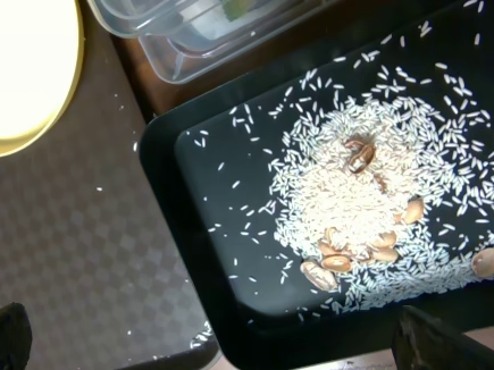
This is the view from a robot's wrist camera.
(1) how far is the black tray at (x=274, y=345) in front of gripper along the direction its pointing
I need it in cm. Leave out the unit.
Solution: 13.3
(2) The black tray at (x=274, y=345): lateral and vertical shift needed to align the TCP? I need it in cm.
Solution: right 4.9 and down 13.9
